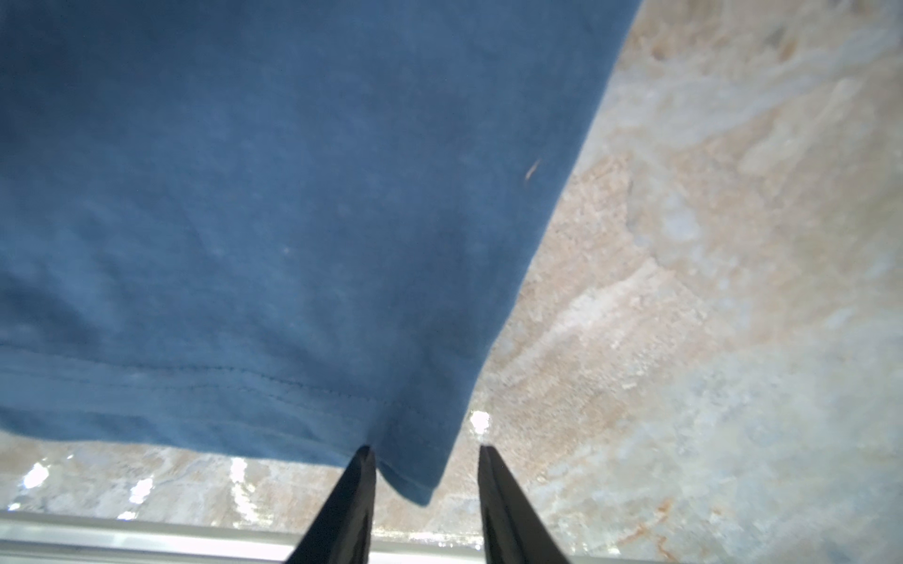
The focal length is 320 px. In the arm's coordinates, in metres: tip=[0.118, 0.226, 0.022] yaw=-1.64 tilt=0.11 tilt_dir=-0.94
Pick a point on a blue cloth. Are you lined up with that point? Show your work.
Blue cloth: at (277, 210)
Going straight down, the gripper lands at: (434, 424)
Offset right in the picture ≈ -0.038 m
Offset up in the picture ≈ 0.069 m
Picture right, in the arm's axes = (cos(yaw), sin(yaw)) = (cos(-1.64), sin(-1.64)) = (-0.069, -0.998)
Picture up, in the arm's axes = (-sin(yaw), cos(yaw)) = (0.998, -0.069)
Move = offset right × picture right + offset up × picture up = -0.038 × (-0.069, -0.998) + 0.069 × (0.998, -0.069) = (0.071, 0.033) m
New position = tip + move = (0.118, 0.226) + (0.071, 0.033) = (0.189, 0.259) m
Distance to move = √(0.071² + 0.033²) = 0.078 m
Lined up (within 0.02 m)? 0.078 ≥ 0.02, so no
